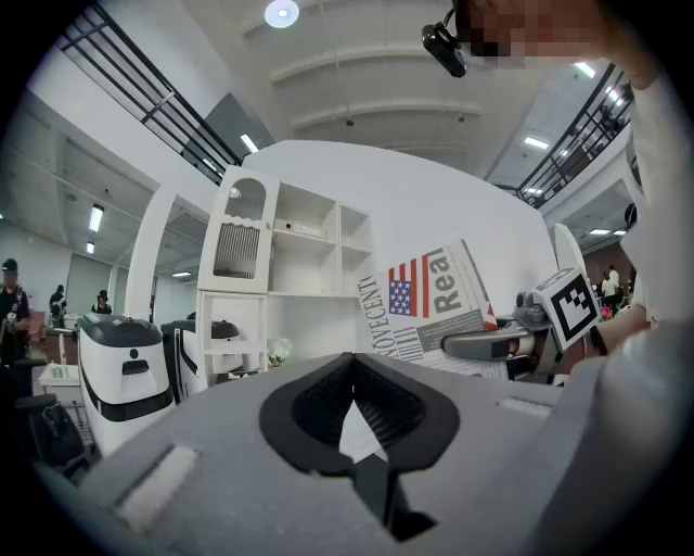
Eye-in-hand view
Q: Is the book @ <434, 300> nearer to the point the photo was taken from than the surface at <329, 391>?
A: no
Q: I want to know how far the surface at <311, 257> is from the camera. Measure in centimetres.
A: ~114.4 cm
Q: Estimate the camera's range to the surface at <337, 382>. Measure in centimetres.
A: ~8.5 cm
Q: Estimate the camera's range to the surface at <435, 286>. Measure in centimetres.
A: ~20.4 cm
